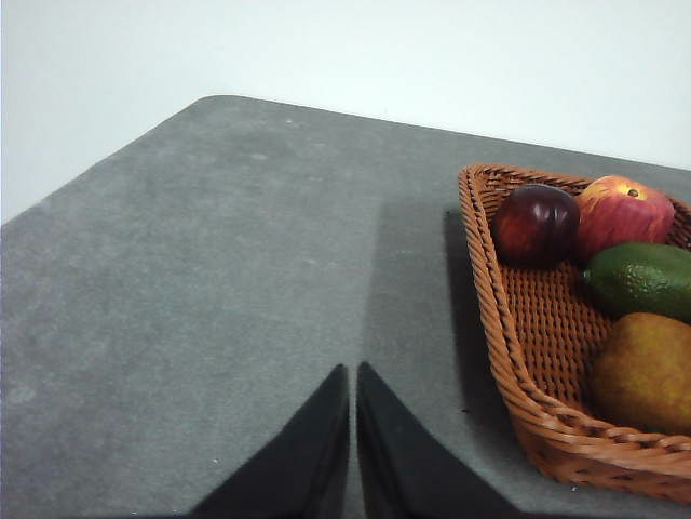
With y measured downward from the top of the image, whose center has the higher y number, the golden-brown fruit located at 646,371 or the dark purple fruit located at 537,224?

the golden-brown fruit

Under the convention that brightness falls off with distance from the lens in a depth image, which object shows up more brightly, the golden-brown fruit located at 646,371 or the dark purple fruit located at 537,224?

the golden-brown fruit

Moving the green fruit located at 644,277 the greatest distance sideways to touch a side border, which border, right or left, would it touch?

left

Would the test x < width / 2 evaluate to true for the green fruit located at 644,277?

no

Assuming the dark purple fruit located at 537,224 and the golden-brown fruit located at 646,371 were identical in real size, which would cover fewer pixels, the golden-brown fruit located at 646,371 or the dark purple fruit located at 537,224?

the dark purple fruit

Turning the picture 90 degrees clockwise into portrait, which half would hold the red apple located at 626,213, the top or bottom?

bottom

